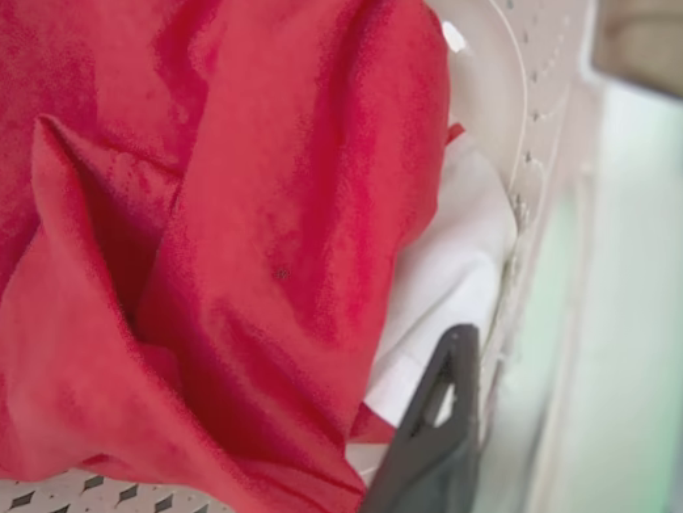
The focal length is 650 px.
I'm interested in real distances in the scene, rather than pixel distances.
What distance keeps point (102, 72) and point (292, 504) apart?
14.5 cm

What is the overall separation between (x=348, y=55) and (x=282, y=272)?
2.71 inches

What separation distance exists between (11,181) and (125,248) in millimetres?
39

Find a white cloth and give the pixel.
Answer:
(450, 273)

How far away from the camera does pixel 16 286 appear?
222 mm

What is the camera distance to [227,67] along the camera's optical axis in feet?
0.689

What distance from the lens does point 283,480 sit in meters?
0.203

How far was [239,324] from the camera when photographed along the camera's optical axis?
210 millimetres

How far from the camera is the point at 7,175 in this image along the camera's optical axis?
0.230 meters

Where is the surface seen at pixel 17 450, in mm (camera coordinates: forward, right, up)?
(225, -99, -61)

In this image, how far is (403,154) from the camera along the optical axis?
211 mm

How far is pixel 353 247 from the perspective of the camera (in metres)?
0.212

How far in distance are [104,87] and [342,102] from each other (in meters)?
0.074

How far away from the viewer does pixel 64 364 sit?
0.667ft

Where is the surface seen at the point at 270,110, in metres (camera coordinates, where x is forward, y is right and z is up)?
(0.207, -0.020, 0.043)
